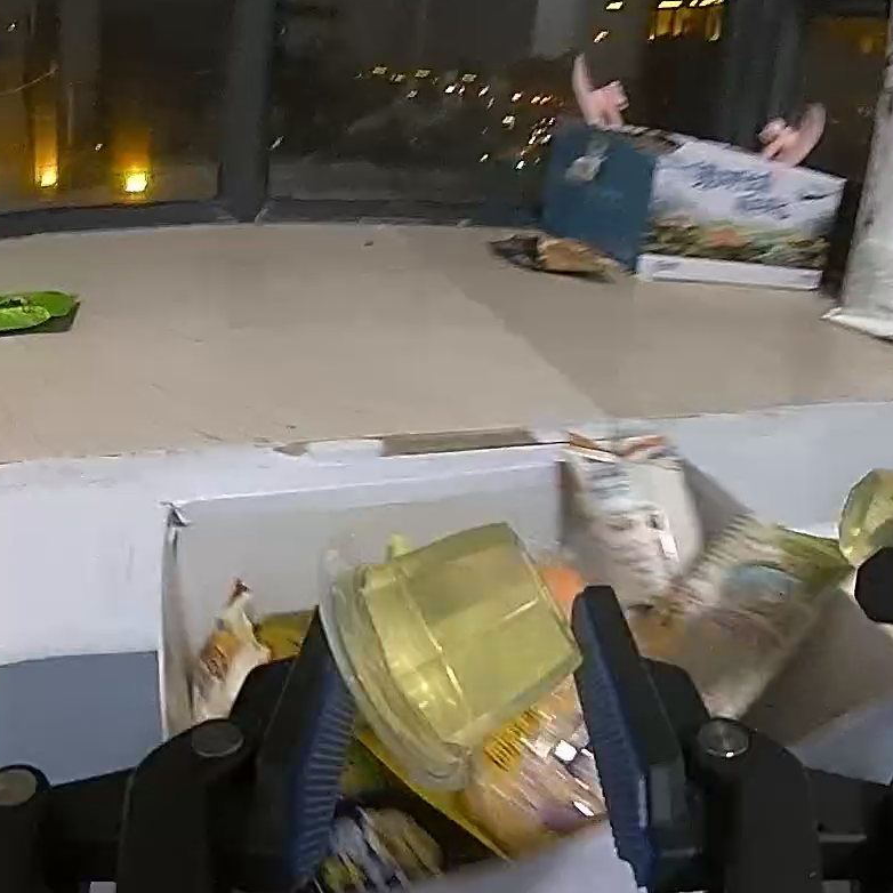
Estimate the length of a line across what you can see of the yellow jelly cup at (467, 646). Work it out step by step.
Physical span ~ 3.6 cm
Endpoints: (353, 703), (557, 603)
Span in pixels = sqrt((557 - 353)**2 + (703 - 603)**2) = 227 px
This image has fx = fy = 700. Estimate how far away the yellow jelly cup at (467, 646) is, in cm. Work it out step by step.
Distance = focal length * physical span / span in pixels = 700 * 3.6 / 227 = 11.1 cm
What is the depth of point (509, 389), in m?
0.43
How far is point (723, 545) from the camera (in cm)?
31.5
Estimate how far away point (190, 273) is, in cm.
58.6
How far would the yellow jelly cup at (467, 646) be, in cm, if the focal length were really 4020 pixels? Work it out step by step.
Distance = focal length * physical span / span in pixels = 4020 * 3.6 / 227 = 63.8 cm
